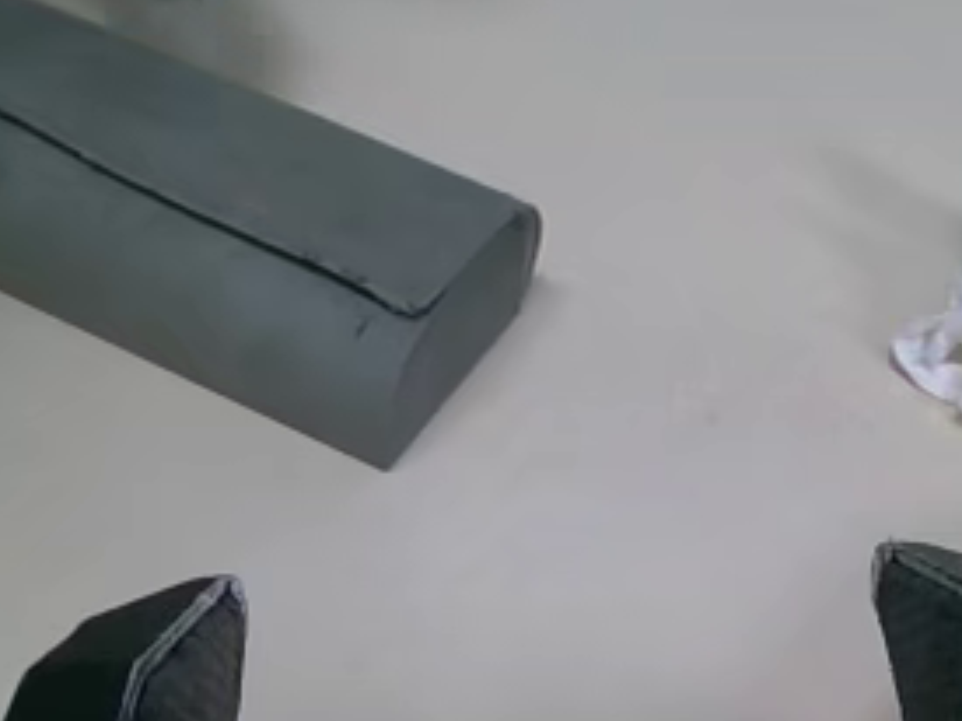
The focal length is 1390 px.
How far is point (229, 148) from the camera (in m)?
0.247
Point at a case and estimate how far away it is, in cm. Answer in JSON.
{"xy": [110, 187], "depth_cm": 23.7}
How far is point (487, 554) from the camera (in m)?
0.232
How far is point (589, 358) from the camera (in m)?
0.272
